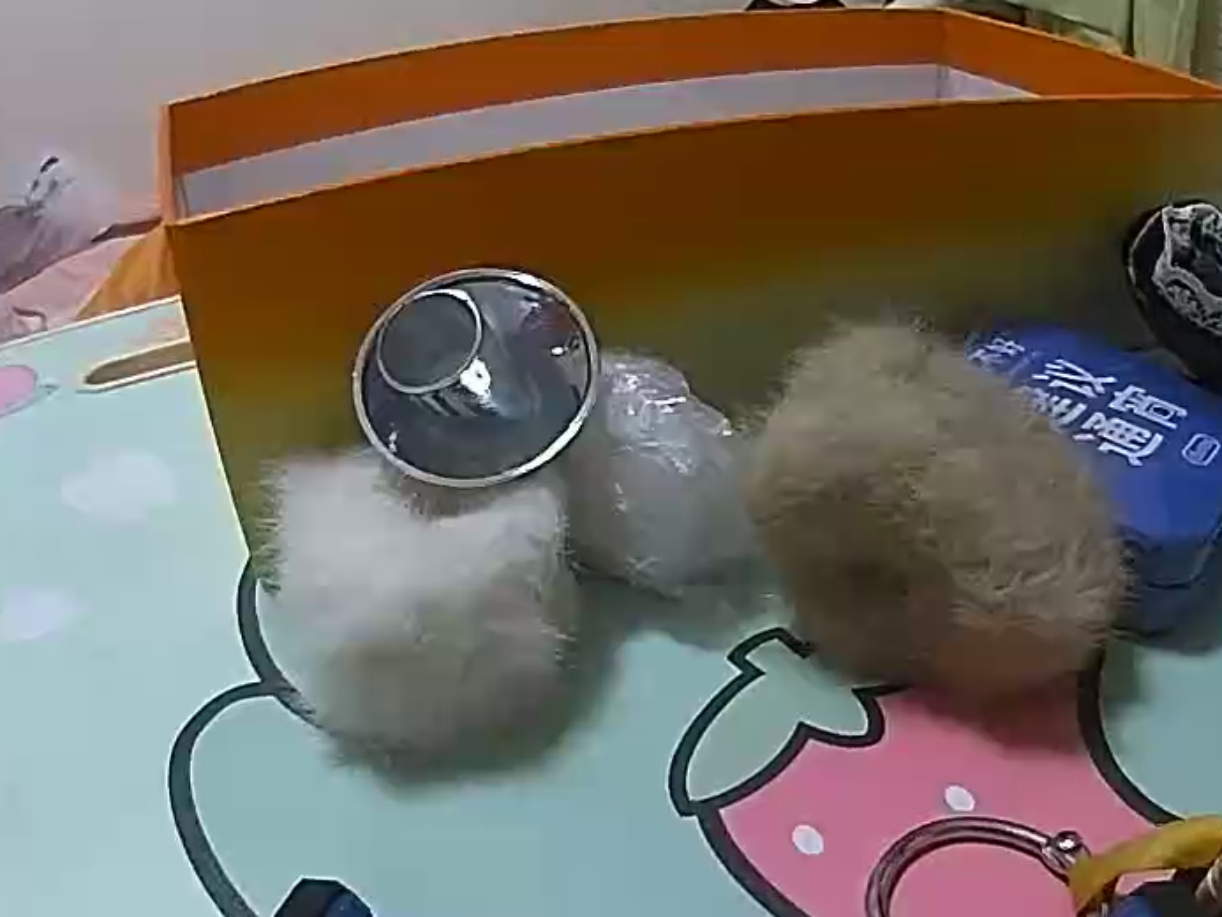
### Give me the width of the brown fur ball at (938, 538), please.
About 2.2 in

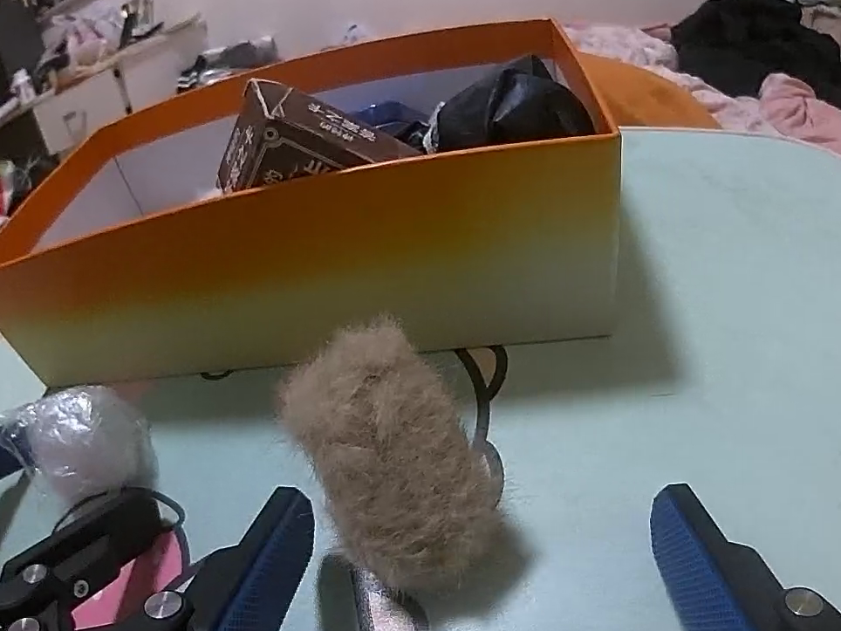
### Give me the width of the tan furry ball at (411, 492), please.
About 1.2 in

